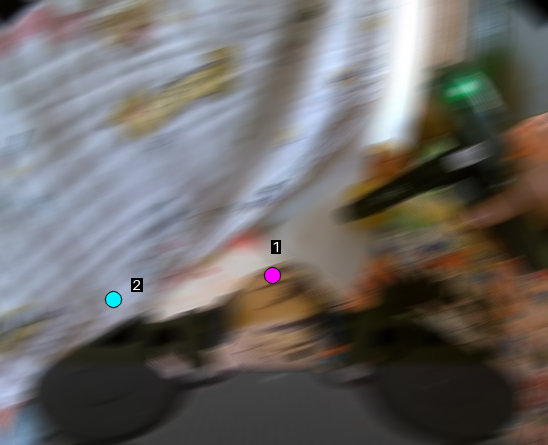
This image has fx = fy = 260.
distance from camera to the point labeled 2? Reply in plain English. In this image, the depth of the point labeled 2 is roughly 0.125 m.
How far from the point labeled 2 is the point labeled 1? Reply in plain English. Between the point labeled 1 and the point labeled 2, the distance is 0.096 m.
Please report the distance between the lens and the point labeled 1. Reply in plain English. In camera coordinates, the point labeled 1 has a depth of 0.138 m.
